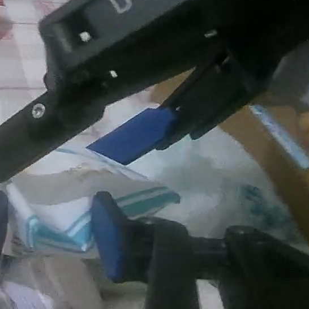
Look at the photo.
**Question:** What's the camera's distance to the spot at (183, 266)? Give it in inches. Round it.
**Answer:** 3 inches

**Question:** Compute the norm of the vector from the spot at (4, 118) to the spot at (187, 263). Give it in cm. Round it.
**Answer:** 35 centimeters

